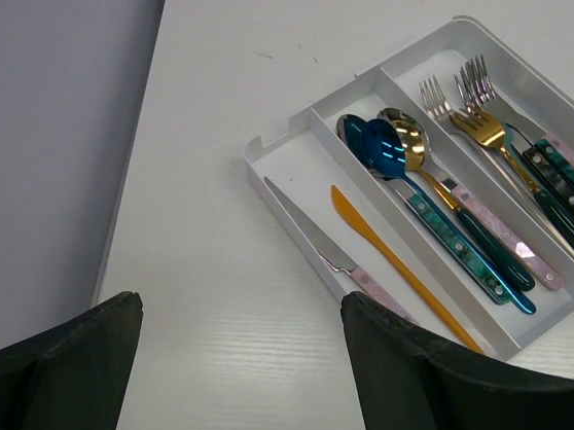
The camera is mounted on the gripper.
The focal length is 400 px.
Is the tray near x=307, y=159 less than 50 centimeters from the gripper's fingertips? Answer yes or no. yes
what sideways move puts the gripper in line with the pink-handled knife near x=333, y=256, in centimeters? For the pink-handled knife near x=333, y=256: 7.3 centimeters to the right.
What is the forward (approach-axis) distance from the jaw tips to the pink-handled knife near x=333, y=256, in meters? About 0.134 meters.
